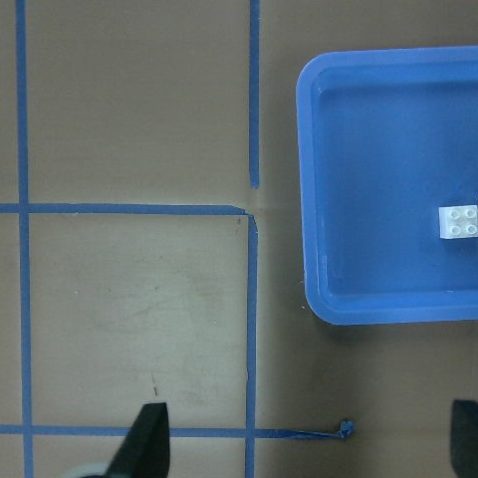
Q1. Report the horizontal and vertical correction that brings the gripper in line with the blue tray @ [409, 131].
A1. The sideways and vertical offset from the gripper's axis to the blue tray is 12.3 cm to the right and 13.4 cm up.

Q2. Still short of the blue tray after the jaws advance 60 cm straight ahead?
A2. nope

Q3. Which vertical way does the arm shift, in its camera's picture, to aim straight at the white block @ [458, 219]?
A3. To point right at the white block @ [458, 219], the image-frame shift for the gripper is up.

Q4. Forward gap along the approach axis between gripper tips and the white block @ [458, 219]?
A4. The approach depth from the fingertips to the white block @ [458, 219] is about 31.4 cm.

Q5. Does the white block @ [458, 219] appear on the left or right relative to the tool tip?
A5. In this image, the white block @ [458, 219] sits on the gripper's right.

